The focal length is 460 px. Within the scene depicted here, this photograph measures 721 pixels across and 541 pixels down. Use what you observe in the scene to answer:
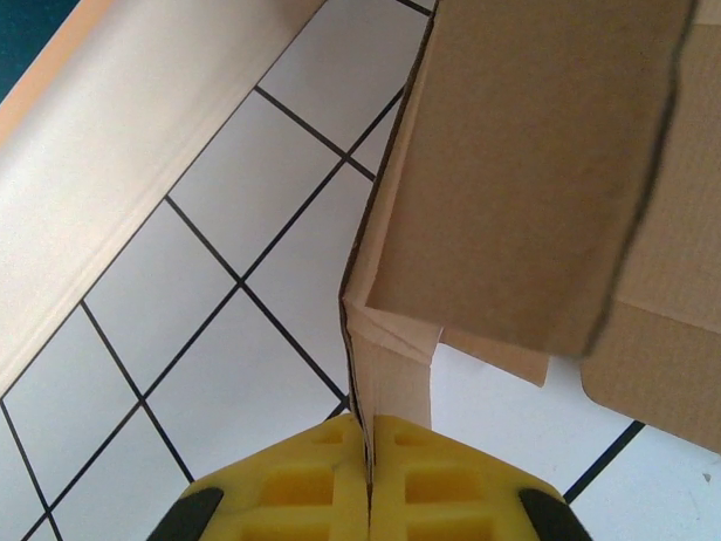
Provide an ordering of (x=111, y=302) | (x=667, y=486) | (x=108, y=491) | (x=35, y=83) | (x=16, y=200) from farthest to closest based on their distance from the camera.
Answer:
(x=111, y=302) > (x=108, y=491) > (x=16, y=200) > (x=35, y=83) > (x=667, y=486)

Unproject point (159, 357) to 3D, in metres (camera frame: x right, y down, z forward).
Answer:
(-0.129, 0.056, 0.294)

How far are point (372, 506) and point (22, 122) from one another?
0.275 meters

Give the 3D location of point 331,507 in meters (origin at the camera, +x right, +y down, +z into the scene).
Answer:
(-0.004, 0.031, 0.060)

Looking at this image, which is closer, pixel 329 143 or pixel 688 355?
pixel 688 355

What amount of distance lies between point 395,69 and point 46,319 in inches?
11.56

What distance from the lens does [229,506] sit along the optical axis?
6.1 centimetres

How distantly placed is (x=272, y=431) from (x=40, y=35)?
0.231 meters

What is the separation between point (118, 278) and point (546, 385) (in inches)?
11.19

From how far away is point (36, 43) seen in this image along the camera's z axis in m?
0.223

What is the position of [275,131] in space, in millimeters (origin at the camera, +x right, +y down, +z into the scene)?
(-56, -91, 304)

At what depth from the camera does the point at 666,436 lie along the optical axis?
18.6 centimetres

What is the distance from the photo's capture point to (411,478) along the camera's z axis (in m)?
0.070

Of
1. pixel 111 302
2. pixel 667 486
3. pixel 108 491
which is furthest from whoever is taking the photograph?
pixel 111 302

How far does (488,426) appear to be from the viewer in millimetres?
212

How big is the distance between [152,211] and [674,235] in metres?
0.314

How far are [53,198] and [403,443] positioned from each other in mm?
283

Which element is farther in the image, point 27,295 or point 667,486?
point 27,295

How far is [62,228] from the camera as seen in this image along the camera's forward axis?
0.956 ft

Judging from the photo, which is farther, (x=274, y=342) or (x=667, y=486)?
(x=274, y=342)

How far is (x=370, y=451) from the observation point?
0.073 meters

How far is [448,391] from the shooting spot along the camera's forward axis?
0.730 ft

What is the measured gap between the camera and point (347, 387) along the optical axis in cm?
24.3
